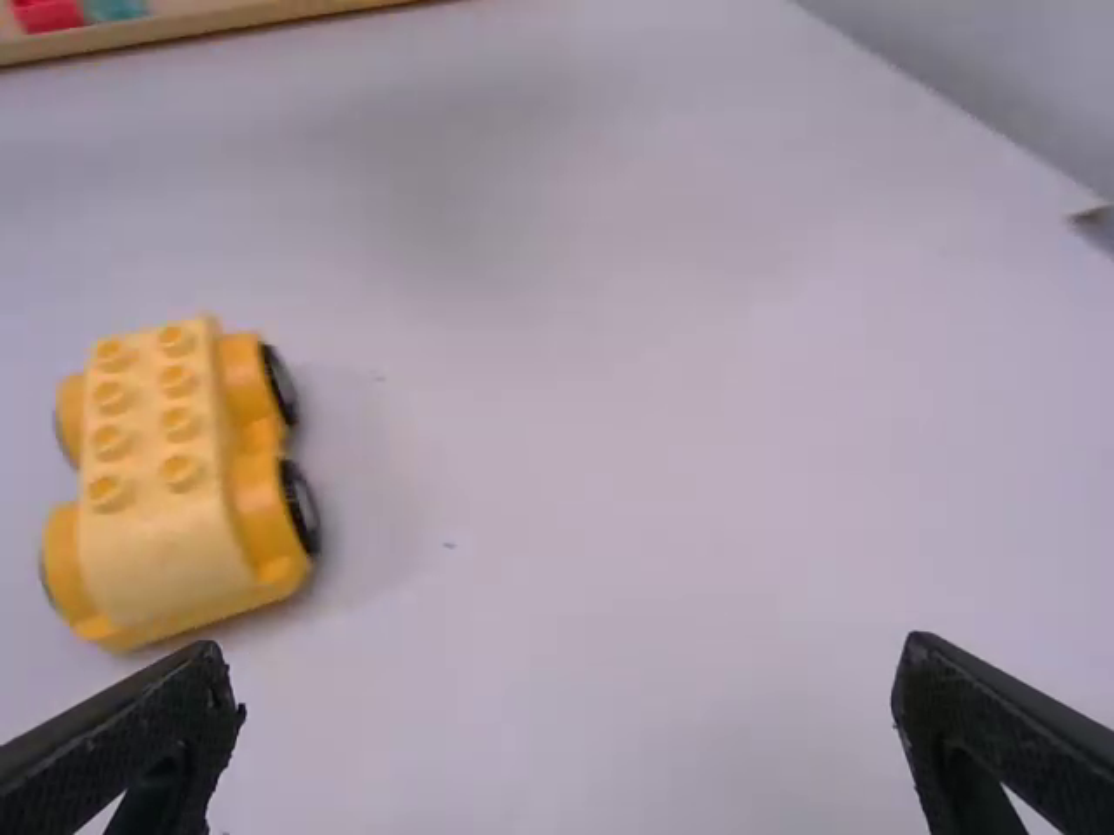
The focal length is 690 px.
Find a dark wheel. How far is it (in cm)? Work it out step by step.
Location: (281, 381)
Edges: (267, 343), (295, 425)
Size in the image = √((295 - 267)² + (425 - 343)²) = 87 px
Real size ≈ 2.7 cm
Depth = focal length × real size / size in the image = 690 × 2.7 / 87 = 21.4 cm
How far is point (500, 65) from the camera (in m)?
0.390
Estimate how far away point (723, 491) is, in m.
0.205
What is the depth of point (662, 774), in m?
0.156
